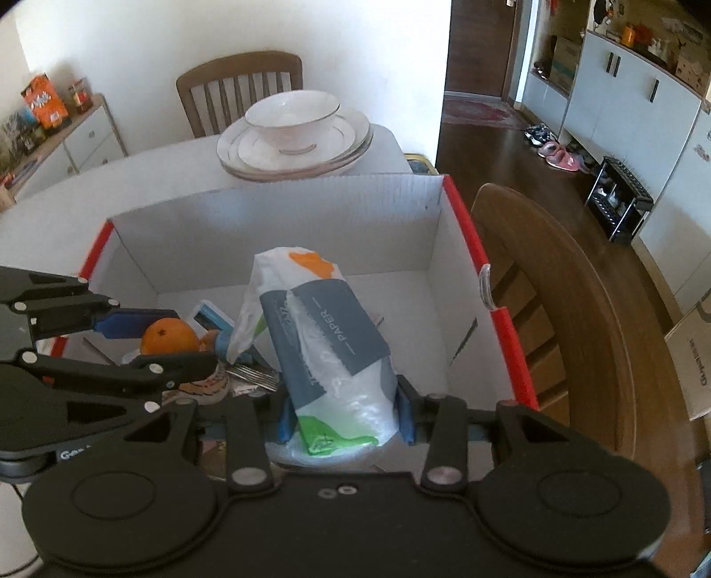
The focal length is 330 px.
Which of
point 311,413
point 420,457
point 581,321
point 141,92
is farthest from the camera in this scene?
point 141,92

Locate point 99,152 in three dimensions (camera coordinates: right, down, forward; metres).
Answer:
(-0.930, -0.562, 0.870)

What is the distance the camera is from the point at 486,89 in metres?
2.24

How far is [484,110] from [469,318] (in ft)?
8.74

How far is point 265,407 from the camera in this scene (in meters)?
0.10

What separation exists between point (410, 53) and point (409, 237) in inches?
39.14

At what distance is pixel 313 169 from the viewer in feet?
1.11

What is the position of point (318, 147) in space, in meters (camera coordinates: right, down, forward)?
(-0.038, -0.189, 0.370)

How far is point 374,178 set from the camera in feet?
0.71

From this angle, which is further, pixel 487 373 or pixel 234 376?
pixel 234 376

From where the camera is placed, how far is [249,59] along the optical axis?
798mm

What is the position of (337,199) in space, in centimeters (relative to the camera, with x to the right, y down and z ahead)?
(-0.9, -7.5, 23.1)

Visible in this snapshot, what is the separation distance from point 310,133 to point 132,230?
0.708 feet

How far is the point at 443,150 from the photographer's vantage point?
5.819 feet

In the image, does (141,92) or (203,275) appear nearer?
(203,275)

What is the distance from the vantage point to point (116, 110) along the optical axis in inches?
34.53

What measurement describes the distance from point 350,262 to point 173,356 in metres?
0.18

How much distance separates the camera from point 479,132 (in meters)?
1.93

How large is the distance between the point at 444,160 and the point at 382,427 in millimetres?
1895

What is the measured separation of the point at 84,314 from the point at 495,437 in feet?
0.64

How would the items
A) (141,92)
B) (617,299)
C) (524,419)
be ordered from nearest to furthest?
1. (524,419)
2. (141,92)
3. (617,299)

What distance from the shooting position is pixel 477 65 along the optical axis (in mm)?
2062

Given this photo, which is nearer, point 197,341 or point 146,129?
point 197,341
